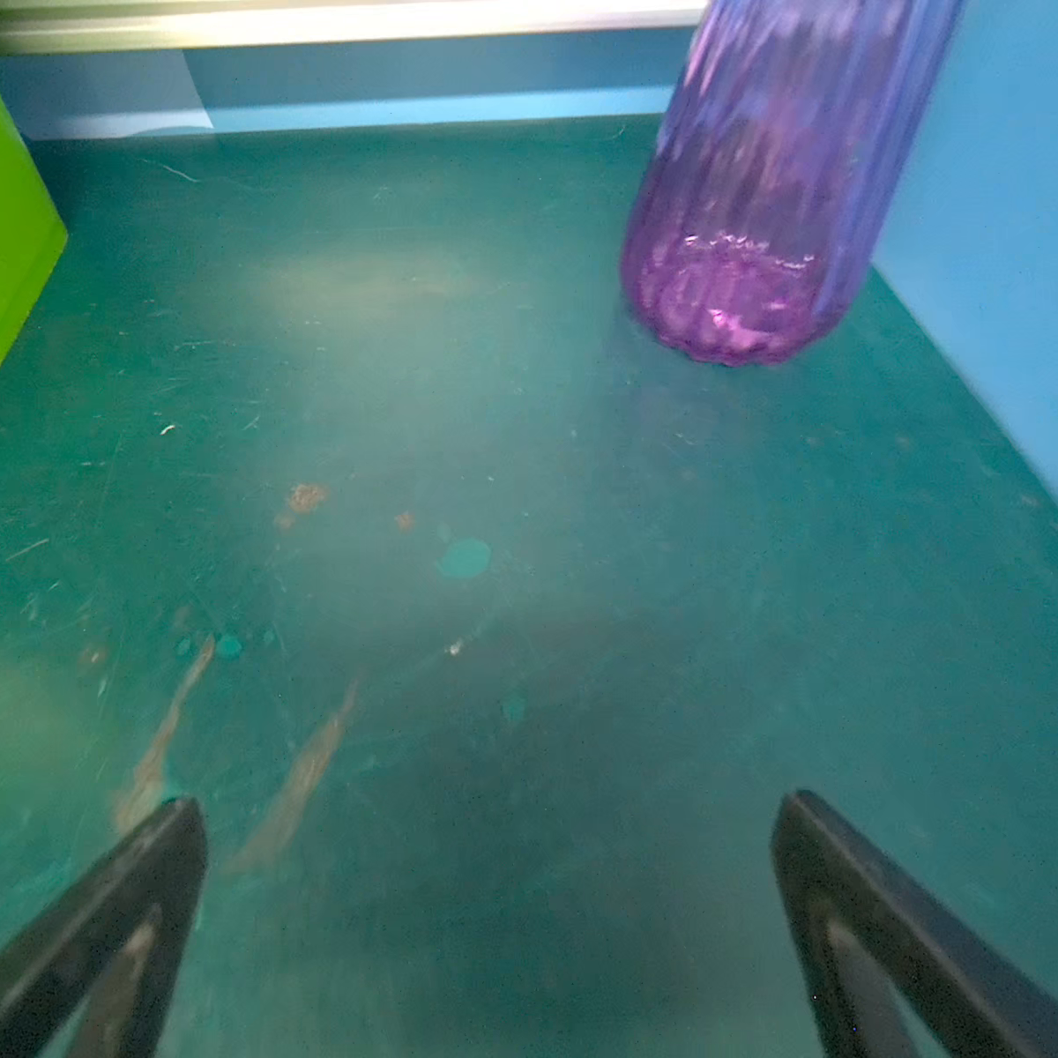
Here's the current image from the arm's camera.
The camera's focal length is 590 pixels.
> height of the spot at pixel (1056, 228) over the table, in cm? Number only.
6.1
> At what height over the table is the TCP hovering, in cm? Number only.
8.4
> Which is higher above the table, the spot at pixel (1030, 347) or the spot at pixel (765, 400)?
spot at pixel (1030, 347)
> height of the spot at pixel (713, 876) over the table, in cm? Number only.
0.0
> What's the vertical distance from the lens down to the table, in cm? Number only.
19.0
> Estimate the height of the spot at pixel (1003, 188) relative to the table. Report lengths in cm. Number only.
6.0
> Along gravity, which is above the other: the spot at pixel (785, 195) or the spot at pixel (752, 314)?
spot at pixel (785, 195)
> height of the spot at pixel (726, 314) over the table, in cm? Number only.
2.6
